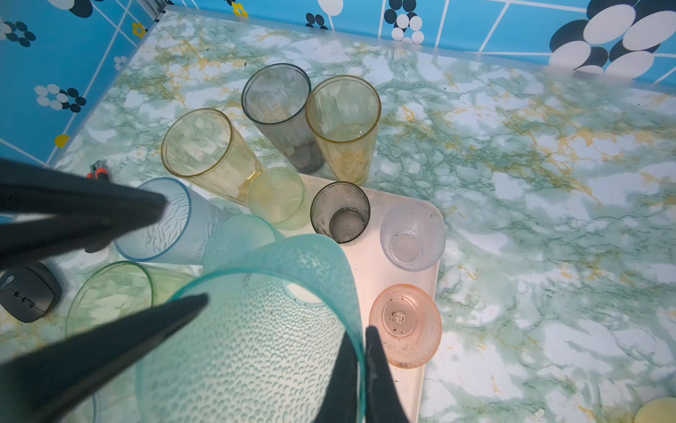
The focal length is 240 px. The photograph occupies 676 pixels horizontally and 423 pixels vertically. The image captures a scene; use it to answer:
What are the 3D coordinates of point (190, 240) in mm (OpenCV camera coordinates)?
(-170, 34, 240)

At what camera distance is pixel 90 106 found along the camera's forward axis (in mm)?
541

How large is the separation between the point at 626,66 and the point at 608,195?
0.791 ft

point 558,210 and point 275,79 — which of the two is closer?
point 275,79

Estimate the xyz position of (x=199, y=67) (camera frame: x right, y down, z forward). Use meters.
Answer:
(-0.332, -0.271, 0.495)

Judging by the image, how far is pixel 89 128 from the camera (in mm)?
471

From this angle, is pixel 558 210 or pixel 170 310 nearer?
pixel 170 310

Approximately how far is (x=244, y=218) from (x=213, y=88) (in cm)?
36.3

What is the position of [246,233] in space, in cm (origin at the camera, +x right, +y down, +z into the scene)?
(-11.6, 2.8, 24.8)

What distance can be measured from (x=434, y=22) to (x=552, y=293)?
464 millimetres

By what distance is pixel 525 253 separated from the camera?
1.072ft

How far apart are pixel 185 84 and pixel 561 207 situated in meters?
0.704

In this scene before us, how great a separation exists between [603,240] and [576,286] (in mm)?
76

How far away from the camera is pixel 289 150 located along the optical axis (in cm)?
31.6

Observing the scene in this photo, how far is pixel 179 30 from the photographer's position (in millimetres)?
536

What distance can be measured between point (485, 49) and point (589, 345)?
474mm

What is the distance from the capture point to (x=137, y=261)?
227 mm

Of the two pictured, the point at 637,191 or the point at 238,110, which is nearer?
the point at 637,191

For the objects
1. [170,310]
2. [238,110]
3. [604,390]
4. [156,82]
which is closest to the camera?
[170,310]

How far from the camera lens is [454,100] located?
1.353ft

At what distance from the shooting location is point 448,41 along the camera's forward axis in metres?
0.466

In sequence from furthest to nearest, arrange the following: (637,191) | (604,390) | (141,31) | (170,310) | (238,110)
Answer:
1. (141,31)
2. (238,110)
3. (637,191)
4. (604,390)
5. (170,310)

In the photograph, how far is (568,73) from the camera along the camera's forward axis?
16.68 inches
